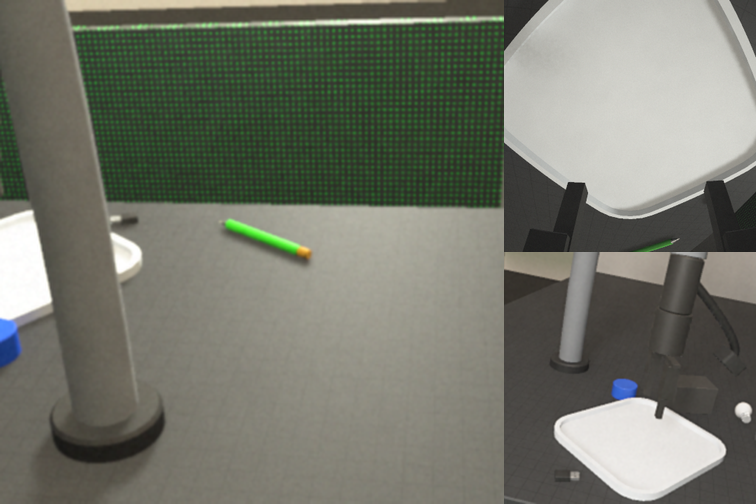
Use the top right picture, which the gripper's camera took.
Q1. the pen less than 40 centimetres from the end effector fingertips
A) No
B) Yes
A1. B) Yes

